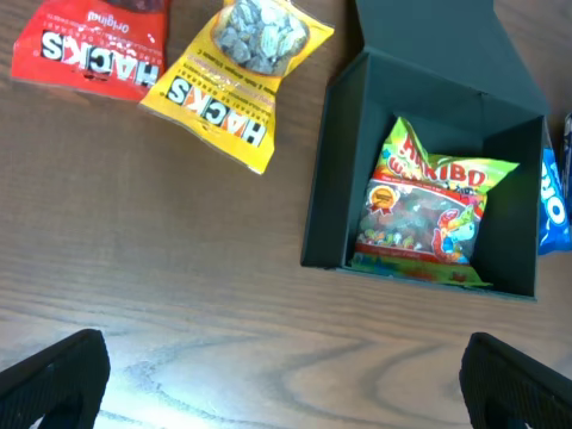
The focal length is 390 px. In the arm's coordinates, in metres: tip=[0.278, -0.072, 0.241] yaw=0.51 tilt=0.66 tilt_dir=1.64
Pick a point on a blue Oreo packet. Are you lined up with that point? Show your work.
Blue Oreo packet: pixel (555, 238)
Where the gripper would land if lowered vertically: (188, 290)
Offset right in the picture ≈ 0.388 m
Offset up in the picture ≈ 0.052 m
Picture right, in the arm's axes = (cos(yaw), sin(yaw)) = (cos(0.51), sin(0.51)) = (0.873, 0.488)
Picture up, in the arm's axes = (-sin(yaw), cos(yaw)) = (-0.488, 0.873)
Move = offset right * picture right + offset up * picture up = 0.388 * (0.873, 0.488) + 0.052 * (-0.488, 0.873) = (0.313, 0.235) m
New position = tip + move = (0.278, -0.072) + (0.313, 0.235) = (0.591, 0.163) m
Length of the move = sqrt(0.313^2 + 0.235^2) = 0.391 m
Lined up (within 0.02 m)? 0.391 >= 0.02, so no
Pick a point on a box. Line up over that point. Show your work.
Box: pixel (436, 73)
Where the gripper would land if lowered vertically: (188, 290)
Offset right in the picture ≈ 0.195 m
Offset up in the picture ≈ 0.187 m
Picture right, in the arm's axes = (cos(yaw), sin(yaw)) = (cos(0.51), sin(0.51)) = (0.873, 0.488)
Picture up, in the arm's axes = (-sin(yaw), cos(yaw)) = (-0.488, 0.873)
Move = offset right * picture right + offset up * picture up = 0.195 * (0.873, 0.488) + 0.187 * (-0.488, 0.873) = (0.079, 0.258) m
New position = tip + move = (0.278, -0.072) + (0.079, 0.258) = (0.357, 0.186) m
Length of the move = sqrt(0.079^2 + 0.258^2) = 0.270 m
Lined up before moving (within 0.02 m)? 0.270 >= 0.02, so no
